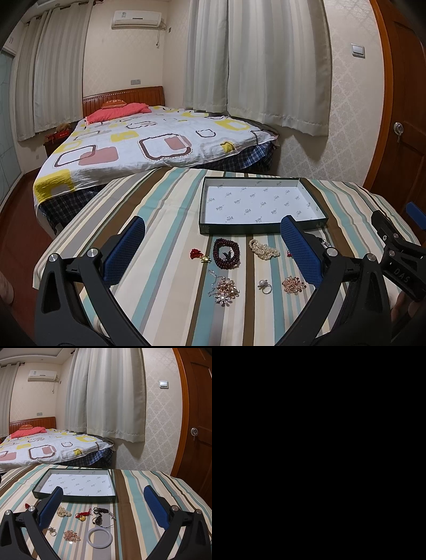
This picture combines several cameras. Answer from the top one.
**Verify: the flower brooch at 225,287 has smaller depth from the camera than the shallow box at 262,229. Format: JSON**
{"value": true}

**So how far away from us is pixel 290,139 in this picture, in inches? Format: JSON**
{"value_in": 41.3}

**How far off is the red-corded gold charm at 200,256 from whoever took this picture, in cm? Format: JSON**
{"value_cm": 29.0}

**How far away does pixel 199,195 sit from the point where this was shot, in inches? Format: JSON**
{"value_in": 19.1}

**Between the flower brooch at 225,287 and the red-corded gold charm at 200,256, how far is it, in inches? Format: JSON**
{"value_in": 3.3}

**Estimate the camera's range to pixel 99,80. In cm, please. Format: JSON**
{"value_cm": 175.6}

